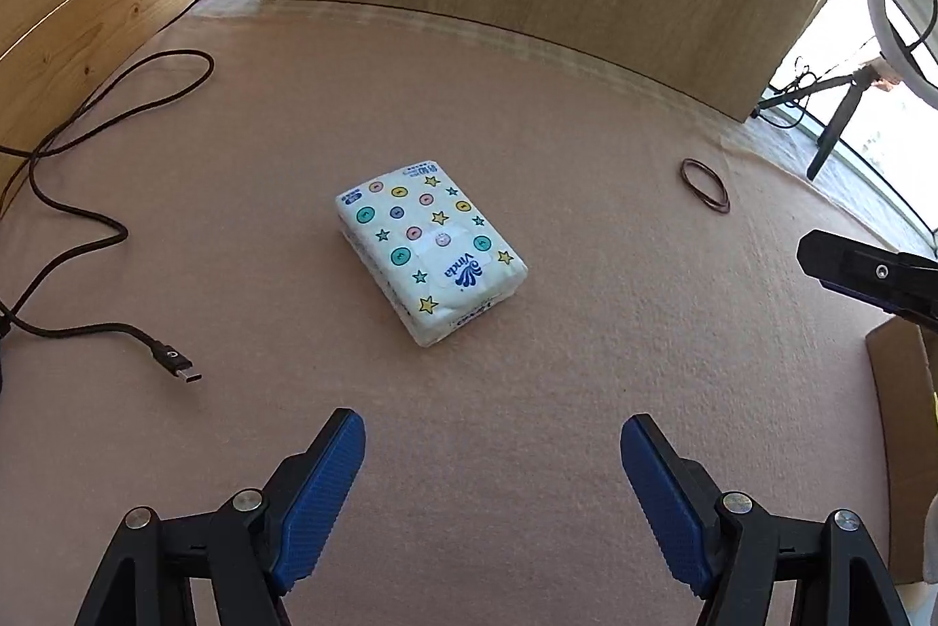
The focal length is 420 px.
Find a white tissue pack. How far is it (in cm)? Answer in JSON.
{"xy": [436, 257], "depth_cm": 16.4}
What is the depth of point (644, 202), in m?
0.263
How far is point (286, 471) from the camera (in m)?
0.080
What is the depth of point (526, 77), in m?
0.303
